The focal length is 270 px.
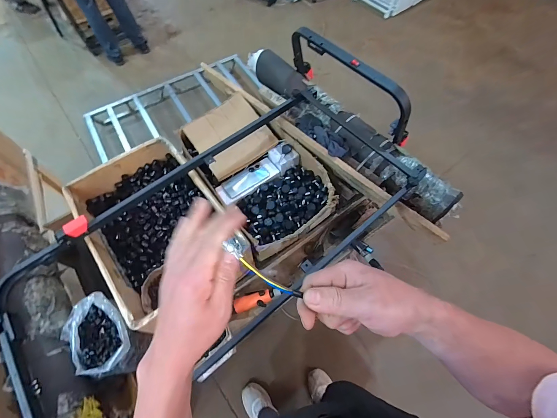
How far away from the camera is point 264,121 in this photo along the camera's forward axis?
3.063 feet

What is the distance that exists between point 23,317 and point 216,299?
2.177 ft

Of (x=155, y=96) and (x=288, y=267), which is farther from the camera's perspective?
(x=155, y=96)

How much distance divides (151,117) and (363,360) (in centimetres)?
223.6

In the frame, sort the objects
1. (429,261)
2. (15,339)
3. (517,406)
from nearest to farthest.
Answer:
(517,406), (15,339), (429,261)

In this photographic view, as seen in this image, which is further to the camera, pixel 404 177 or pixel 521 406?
pixel 404 177

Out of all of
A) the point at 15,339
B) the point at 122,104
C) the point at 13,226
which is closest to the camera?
the point at 15,339

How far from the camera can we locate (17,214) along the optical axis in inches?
32.08

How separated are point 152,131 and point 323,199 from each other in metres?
1.708

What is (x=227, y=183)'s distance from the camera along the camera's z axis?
956mm

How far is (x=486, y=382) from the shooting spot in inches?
12.82

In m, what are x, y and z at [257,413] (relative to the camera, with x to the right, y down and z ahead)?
(-0.094, 0.898, 1.199)

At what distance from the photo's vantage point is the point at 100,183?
2.957 feet

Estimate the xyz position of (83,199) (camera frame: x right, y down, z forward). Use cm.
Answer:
(-63.1, -2.9, 88.2)

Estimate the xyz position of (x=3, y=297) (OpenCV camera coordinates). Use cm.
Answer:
(-65.8, 21.3, 65.3)

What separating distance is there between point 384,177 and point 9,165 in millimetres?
1342

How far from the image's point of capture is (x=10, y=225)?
774mm

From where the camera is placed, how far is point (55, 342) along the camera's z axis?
0.647m

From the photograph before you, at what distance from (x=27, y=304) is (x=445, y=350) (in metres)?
0.869

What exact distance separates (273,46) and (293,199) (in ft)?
5.323

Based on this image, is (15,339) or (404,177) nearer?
(15,339)

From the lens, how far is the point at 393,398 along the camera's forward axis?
1.320 metres

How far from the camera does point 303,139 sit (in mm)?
932
